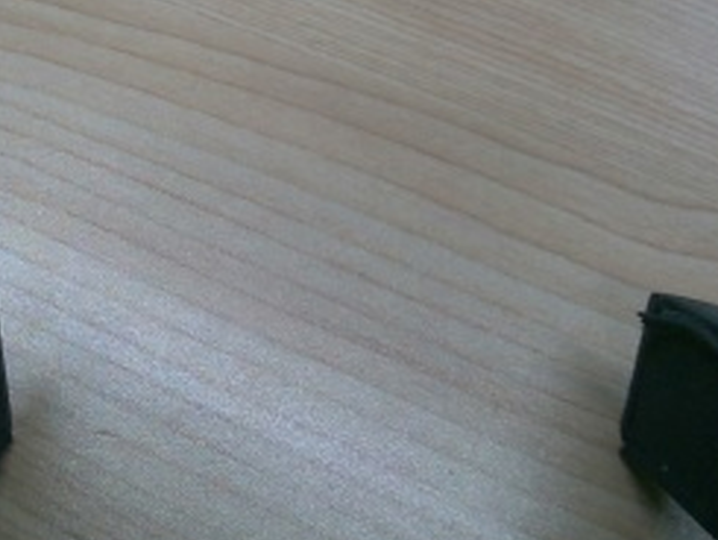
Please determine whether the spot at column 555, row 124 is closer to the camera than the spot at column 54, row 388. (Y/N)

N

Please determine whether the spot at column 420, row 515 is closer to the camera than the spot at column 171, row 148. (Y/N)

Y

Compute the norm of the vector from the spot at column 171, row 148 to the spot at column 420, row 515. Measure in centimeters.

7.8 centimeters

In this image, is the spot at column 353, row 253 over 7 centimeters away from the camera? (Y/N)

Y

